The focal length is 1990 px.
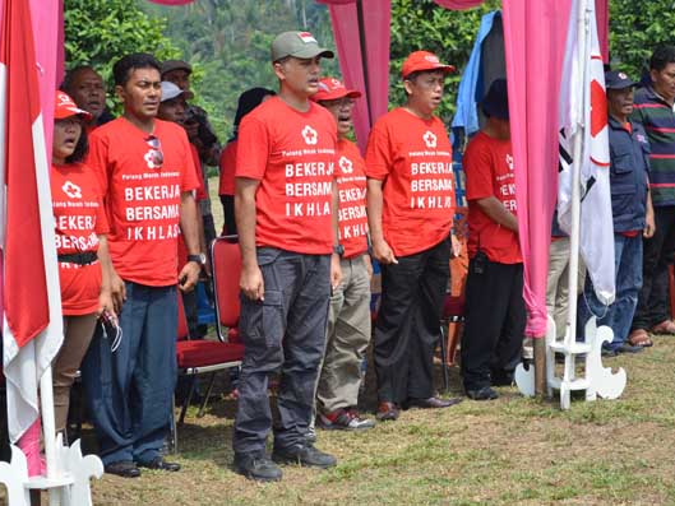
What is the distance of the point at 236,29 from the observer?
4509 cm

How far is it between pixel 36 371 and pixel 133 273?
1611 mm

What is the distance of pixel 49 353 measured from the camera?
7.20 meters

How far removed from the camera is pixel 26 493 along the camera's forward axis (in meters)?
7.23

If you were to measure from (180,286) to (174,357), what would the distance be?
414mm

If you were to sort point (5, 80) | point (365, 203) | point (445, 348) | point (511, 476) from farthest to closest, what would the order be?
point (445, 348) → point (365, 203) → point (511, 476) → point (5, 80)

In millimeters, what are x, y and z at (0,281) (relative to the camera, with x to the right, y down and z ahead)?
(-1204, 100, 7117)

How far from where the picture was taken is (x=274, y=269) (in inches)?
341

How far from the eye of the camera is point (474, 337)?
36.8 ft

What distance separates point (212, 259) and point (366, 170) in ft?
3.11

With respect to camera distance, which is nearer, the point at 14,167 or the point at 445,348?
the point at 14,167

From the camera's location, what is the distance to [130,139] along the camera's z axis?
28.6 feet

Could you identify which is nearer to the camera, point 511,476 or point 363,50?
point 511,476

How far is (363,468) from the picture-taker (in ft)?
29.4

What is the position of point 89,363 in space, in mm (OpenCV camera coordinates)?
(-1092, 490, 8788)

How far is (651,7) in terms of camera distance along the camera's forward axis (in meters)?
20.0

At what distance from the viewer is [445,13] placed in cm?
1907

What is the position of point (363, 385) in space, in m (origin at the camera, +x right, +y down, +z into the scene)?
(0.15, 0.77, 11.56)

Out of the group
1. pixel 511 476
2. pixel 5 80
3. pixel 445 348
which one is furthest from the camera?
pixel 445 348

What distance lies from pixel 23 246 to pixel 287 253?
6.03 ft

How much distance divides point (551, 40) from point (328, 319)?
2.02 m

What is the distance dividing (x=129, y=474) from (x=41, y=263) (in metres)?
1.85

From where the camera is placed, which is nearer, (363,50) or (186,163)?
(186,163)
